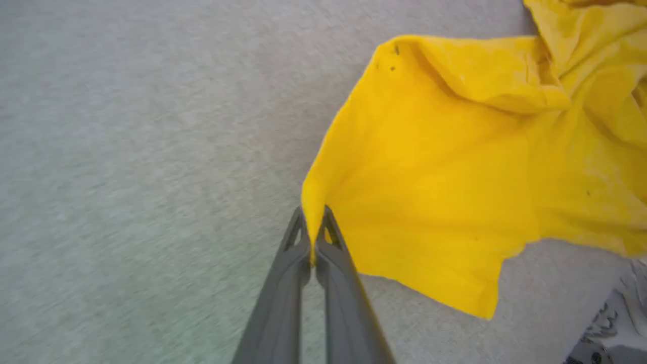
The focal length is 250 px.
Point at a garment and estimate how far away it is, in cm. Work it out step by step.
Position in the image: (481, 158)
Edge pixels: (474, 39), (474, 315)
Size in the image = 315 − 39 = 276 px
Physical size ≈ 16.7 cm
Depth = focal length × physical size ÷ size in the image = 250 × 16.7 ÷ 276 = 15.1 cm
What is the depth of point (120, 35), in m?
0.132
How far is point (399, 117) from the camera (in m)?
0.147
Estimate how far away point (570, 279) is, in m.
0.155
